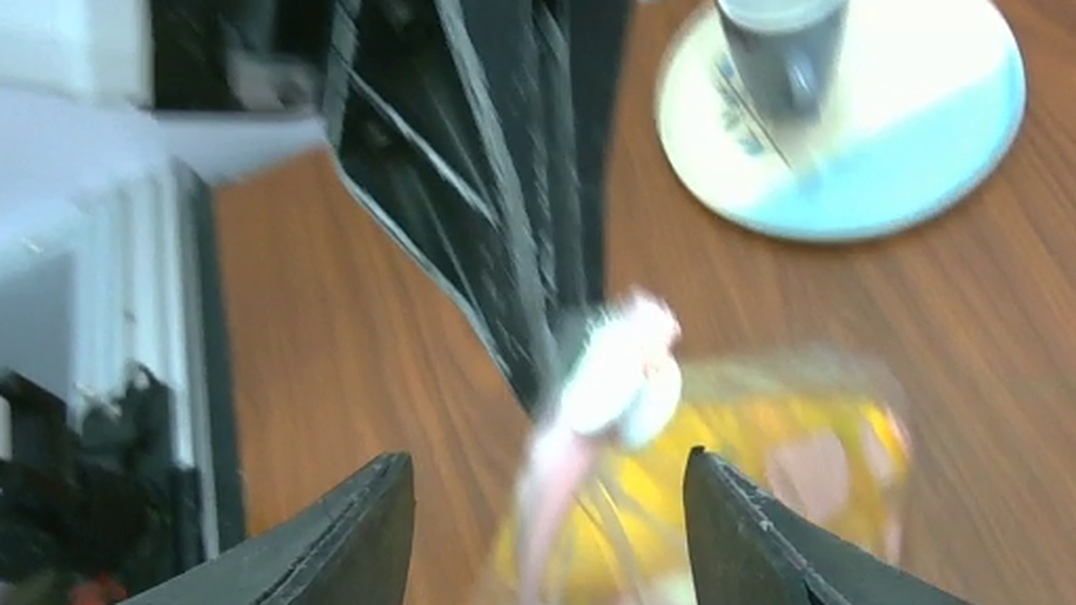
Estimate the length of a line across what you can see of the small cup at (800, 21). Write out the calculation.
Real span: about 6.3 cm
Edges: (721, 21), (843, 21)
Span in the image = 843 - 721 = 122 px
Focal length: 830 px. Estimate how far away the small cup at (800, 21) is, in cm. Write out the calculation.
Distance from the camera = focal length * real span / span in the image = 830 * 6.3 / 122 = 42.9 cm
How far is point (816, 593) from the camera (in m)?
0.083
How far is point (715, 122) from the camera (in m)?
0.514
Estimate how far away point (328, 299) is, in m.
0.559
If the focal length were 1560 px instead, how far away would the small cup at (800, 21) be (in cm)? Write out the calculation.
Distance from the camera = focal length * real span / span in the image = 1560 * 6.3 / 122 = 80.6 cm
